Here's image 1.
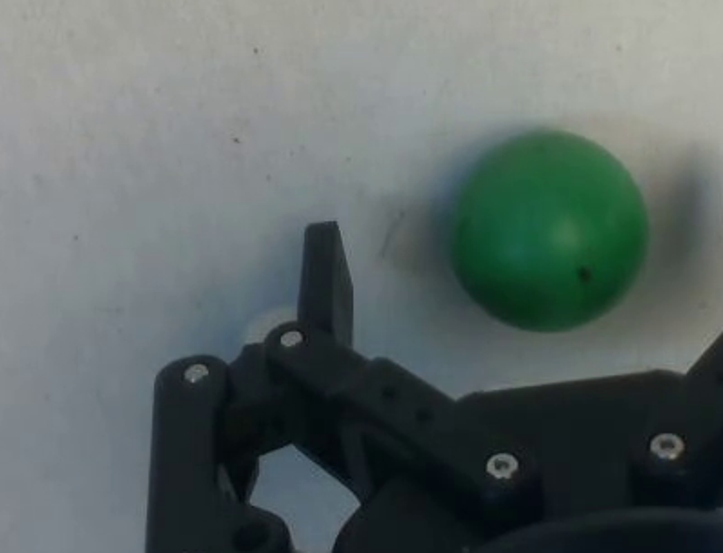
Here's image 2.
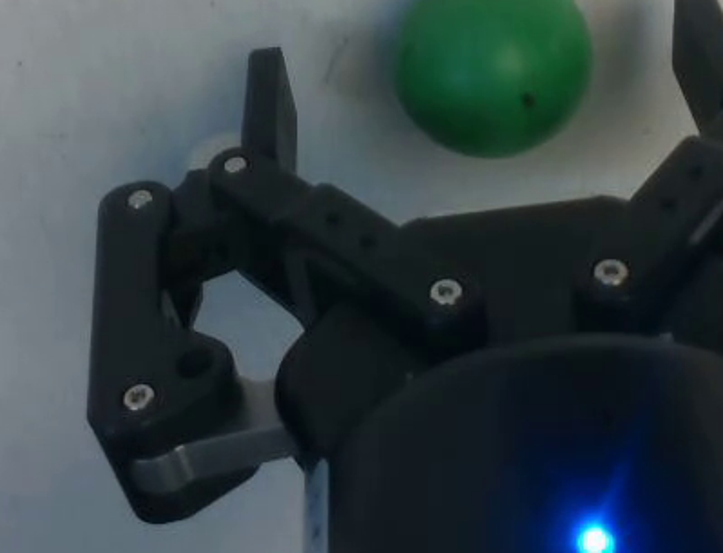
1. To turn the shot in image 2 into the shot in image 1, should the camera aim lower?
No
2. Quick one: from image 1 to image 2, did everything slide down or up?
Up
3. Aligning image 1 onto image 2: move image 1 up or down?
Up
